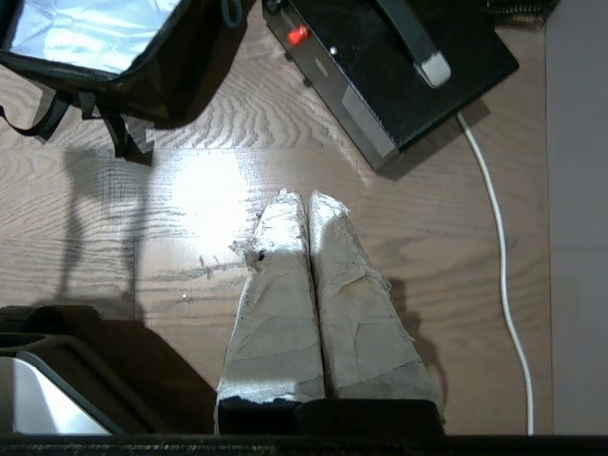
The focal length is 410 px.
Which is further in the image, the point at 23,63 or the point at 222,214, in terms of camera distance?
the point at 222,214

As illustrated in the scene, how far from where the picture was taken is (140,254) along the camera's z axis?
58.7 cm

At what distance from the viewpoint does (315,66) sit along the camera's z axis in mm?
541

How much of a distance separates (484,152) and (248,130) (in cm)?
35.1

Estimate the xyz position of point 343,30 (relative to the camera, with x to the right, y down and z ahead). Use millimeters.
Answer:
(44, -227, 473)

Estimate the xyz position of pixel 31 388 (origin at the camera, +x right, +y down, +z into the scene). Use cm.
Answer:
(-23.8, 14.0, 33.4)

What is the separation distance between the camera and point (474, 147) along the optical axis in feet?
2.04

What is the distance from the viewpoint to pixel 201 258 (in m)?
0.59

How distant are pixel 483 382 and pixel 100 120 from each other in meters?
0.69

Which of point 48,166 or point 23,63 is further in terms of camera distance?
point 48,166

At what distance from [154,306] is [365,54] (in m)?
0.44

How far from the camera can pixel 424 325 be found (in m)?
0.61

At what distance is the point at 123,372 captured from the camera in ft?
1.91

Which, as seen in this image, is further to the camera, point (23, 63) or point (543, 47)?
point (543, 47)

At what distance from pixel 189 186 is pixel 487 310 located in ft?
1.56

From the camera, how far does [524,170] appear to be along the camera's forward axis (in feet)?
2.06

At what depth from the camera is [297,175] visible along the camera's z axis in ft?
2.00

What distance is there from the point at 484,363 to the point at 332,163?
1.205ft

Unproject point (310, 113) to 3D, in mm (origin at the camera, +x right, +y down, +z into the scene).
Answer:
(8, -171, 614)

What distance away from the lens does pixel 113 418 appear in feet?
1.13

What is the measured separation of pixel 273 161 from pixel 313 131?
7.4 cm
